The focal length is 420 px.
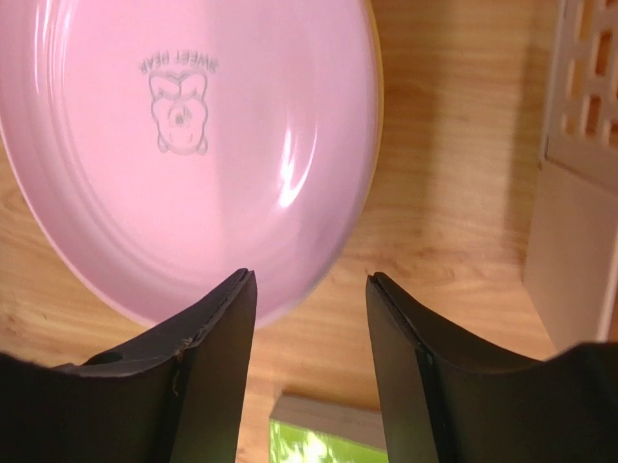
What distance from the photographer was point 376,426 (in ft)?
0.800

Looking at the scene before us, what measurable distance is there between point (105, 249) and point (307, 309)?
0.116 m

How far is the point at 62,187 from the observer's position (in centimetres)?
22.2

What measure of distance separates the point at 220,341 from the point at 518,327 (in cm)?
17.8

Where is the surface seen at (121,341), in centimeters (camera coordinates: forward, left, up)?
(28.9, 13.1, -7.7)

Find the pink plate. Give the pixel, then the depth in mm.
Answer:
(183, 145), 199 mm

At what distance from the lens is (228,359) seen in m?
0.107

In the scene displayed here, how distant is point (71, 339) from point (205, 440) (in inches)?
10.51

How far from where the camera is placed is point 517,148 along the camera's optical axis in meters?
0.190

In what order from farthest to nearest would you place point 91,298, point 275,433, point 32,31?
1. point 91,298
2. point 275,433
3. point 32,31

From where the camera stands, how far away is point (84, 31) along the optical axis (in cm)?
19.9

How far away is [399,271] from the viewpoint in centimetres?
22.3

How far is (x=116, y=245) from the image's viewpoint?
0.222m

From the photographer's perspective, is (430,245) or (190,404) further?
(430,245)

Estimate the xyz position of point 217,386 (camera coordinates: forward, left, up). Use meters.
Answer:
(0.095, 0.021, -0.035)

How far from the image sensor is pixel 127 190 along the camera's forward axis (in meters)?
0.217

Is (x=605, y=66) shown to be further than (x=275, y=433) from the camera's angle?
No

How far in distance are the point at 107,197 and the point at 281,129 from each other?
0.352ft
